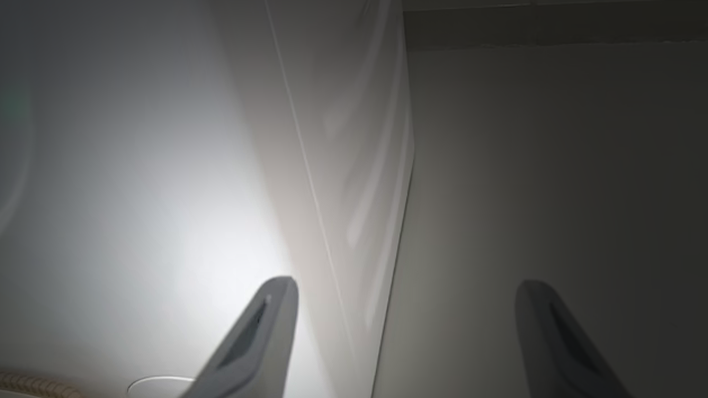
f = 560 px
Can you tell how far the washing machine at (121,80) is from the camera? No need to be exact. 21cm
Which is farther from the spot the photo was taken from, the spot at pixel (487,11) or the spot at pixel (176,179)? the spot at pixel (487,11)
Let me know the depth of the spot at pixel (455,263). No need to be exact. 55cm
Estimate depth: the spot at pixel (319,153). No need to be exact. 30cm
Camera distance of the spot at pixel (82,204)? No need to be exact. 26cm
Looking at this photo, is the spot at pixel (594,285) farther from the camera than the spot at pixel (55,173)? yes
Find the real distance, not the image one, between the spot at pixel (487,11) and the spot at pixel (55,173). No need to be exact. 73cm
